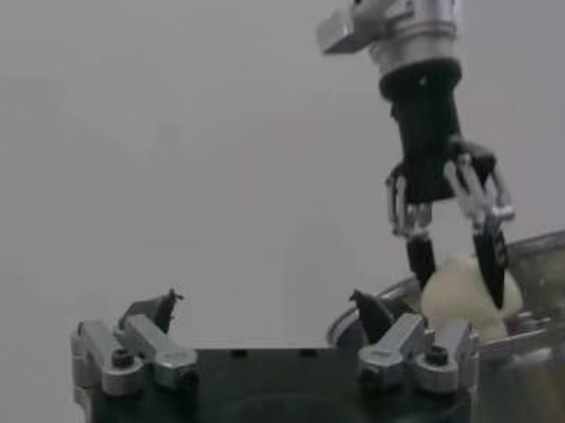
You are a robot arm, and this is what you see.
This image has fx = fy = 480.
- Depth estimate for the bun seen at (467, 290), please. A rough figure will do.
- About 14 inches.
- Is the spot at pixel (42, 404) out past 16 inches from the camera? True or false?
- True
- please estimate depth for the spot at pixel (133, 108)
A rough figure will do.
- Depth: 25 inches.
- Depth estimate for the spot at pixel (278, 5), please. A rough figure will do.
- It's roughly 27 inches from the lens.
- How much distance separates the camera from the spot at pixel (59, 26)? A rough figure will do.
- That's 24 inches.
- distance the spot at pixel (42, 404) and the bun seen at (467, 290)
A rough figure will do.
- They're about 21 inches apart.
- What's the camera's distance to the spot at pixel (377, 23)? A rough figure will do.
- Roughly 14 inches.
